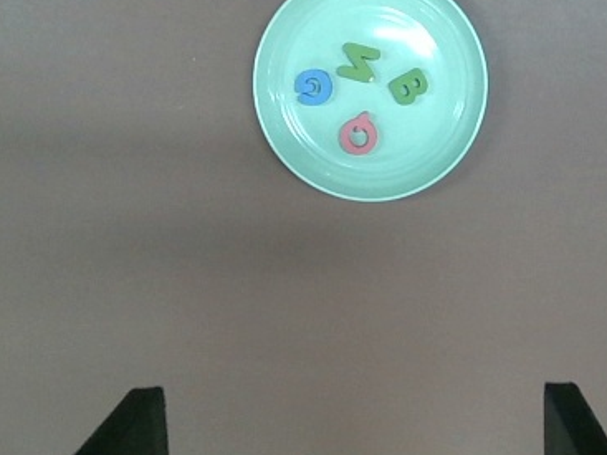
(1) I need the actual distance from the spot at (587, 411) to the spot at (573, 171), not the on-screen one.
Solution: Roughly 0.461 m.
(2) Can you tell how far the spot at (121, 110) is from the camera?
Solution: Somewhere near 0.597 m.
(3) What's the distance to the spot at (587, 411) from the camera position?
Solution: Maybe 0.130 m.
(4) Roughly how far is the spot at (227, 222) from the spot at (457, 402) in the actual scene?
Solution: Just about 0.278 m.
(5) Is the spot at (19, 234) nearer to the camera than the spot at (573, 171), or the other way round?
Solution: The spot at (573, 171) is closer to the camera.
